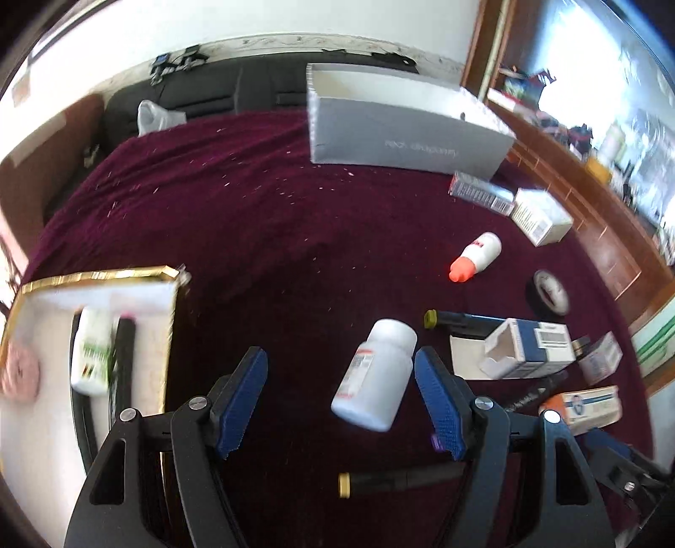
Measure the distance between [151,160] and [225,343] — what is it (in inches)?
13.72

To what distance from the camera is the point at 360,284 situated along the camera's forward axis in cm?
19.9

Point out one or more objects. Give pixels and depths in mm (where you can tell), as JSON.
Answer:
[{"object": "gold-edged tray", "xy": [97, 276]}, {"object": "maroon cloth", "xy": [252, 210], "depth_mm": 239}, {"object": "white pill bottle", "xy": [375, 374], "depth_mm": 126}]

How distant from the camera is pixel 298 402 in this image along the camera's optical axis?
14.2cm

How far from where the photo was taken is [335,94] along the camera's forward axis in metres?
0.345

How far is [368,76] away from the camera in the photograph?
33.0 centimetres

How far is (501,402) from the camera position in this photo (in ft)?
0.491

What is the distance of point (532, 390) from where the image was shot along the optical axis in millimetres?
143

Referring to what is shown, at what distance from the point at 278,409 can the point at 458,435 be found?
0.108m

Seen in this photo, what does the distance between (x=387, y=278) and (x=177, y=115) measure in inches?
45.62

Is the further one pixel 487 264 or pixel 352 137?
pixel 352 137

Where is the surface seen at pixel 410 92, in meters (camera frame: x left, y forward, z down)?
(-0.129, 0.355, -0.346)

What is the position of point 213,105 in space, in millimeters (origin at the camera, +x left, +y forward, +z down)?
(590, 900, -852)

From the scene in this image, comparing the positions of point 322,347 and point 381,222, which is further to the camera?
point 381,222

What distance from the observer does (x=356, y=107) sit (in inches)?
9.18

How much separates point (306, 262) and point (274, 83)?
1.205m

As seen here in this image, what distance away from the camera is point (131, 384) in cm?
12.3

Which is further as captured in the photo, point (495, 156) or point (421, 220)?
point (495, 156)
